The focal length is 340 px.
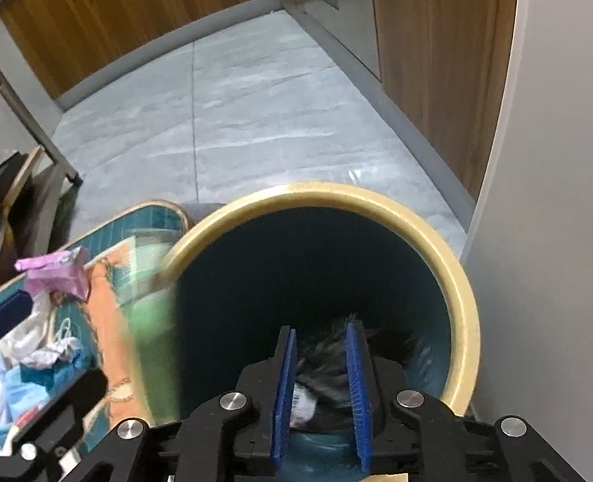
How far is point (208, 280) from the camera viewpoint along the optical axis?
30.6cm

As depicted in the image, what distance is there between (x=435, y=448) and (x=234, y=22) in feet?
5.480

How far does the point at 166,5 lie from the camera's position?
3.781 feet

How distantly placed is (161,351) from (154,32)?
5.003 ft

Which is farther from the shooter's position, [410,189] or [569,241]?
[410,189]

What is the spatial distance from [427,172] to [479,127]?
243mm

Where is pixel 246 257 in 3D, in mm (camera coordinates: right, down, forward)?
(-47, 16, 319)

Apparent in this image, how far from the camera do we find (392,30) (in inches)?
17.75

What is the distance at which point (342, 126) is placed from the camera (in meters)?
0.722

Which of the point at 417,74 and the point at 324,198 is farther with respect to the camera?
the point at 417,74

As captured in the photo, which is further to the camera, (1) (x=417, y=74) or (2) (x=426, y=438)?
(1) (x=417, y=74)

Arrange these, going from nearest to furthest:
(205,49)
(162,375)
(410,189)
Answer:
(162,375)
(410,189)
(205,49)

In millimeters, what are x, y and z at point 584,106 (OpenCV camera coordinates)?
(116, -57, 94)

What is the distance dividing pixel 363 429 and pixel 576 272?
0.479 ft

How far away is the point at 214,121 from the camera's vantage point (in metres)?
0.862

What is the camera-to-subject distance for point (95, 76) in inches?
51.01

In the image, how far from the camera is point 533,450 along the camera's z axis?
1.99 inches

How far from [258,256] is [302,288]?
73 mm

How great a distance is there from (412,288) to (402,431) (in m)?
0.211

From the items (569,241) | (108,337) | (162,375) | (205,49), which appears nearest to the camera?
(569,241)

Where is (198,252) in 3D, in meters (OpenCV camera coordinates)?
(-0.086, 0.010, 0.289)

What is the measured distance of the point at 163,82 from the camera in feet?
3.719

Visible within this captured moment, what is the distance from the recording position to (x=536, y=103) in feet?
0.406
